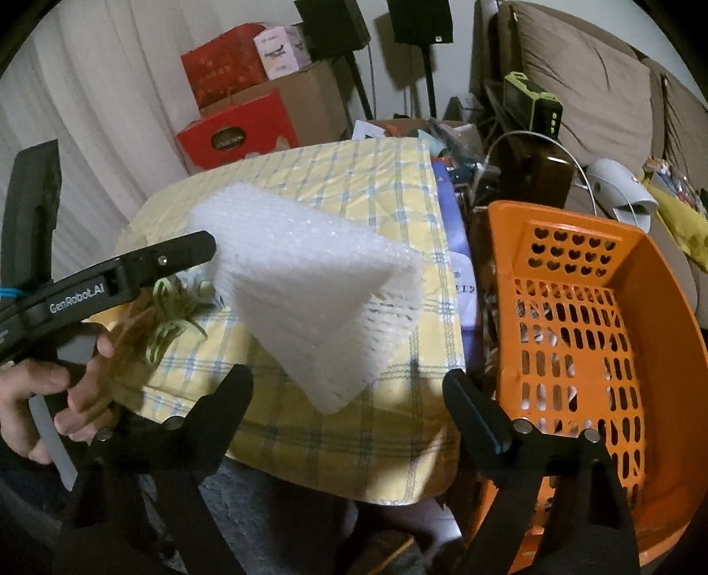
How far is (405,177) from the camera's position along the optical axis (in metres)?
0.267

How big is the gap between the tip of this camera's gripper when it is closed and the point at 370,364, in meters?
0.020

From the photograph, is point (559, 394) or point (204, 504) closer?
point (204, 504)

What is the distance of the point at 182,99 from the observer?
1.764 ft

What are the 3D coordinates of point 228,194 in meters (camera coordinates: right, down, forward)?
(-0.104, -0.086, 0.212)

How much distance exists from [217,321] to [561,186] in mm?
481

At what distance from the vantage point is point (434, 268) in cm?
20.2

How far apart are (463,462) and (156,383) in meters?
0.253

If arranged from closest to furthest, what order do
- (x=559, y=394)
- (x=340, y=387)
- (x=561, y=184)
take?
(x=340, y=387), (x=559, y=394), (x=561, y=184)

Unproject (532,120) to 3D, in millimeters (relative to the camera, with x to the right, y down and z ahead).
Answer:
(297, -278, 294)

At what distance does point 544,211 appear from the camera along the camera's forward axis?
0.756ft

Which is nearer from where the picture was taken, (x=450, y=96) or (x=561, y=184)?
(x=561, y=184)

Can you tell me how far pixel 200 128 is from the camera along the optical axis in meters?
0.576

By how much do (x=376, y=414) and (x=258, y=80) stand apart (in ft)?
2.682

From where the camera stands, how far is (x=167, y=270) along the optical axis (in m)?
0.118

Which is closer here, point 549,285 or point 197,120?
point 549,285

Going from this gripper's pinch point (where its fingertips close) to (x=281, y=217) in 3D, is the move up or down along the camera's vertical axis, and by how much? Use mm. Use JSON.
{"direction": "up", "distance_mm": 83}

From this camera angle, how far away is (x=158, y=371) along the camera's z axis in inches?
7.75

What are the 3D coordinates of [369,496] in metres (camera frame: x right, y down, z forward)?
(0.013, 0.116, 0.123)

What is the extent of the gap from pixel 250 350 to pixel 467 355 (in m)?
0.156

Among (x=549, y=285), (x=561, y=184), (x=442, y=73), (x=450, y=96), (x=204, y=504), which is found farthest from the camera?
(x=450, y=96)

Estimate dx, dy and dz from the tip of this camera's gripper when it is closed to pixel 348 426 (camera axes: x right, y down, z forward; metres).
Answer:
(-0.001, 0.040, 0.014)

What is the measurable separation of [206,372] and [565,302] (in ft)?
1.174

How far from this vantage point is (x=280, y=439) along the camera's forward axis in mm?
146

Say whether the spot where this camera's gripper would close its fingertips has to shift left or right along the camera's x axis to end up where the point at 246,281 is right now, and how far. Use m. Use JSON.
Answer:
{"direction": "left", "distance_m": 0.060}

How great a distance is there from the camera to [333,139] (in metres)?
0.712

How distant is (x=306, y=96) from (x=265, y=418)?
0.739 m
